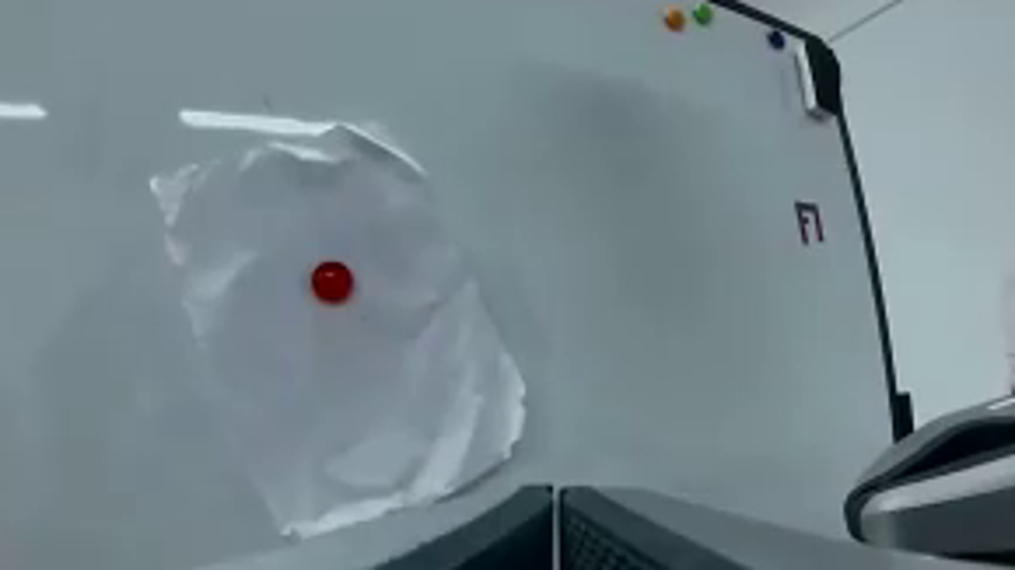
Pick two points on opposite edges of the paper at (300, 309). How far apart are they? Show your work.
Real size ~ 21.4 cm
Edges: (196, 343), (463, 258)
Apparent size = sqrt((463 - 196)**2 + (343 - 258)**2) = 280 px
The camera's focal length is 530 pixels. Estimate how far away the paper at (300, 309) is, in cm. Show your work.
Distance from the camera = focal length * real size / apparent size = 530 * 21.4 / 280 = 40.5 cm
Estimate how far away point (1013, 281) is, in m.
0.990
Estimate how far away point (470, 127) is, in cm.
47.4
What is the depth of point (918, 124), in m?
1.252
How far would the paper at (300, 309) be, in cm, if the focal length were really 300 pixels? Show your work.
Distance from the camera = focal length * real size / apparent size = 300 * 21.4 / 280 = 22.9 cm
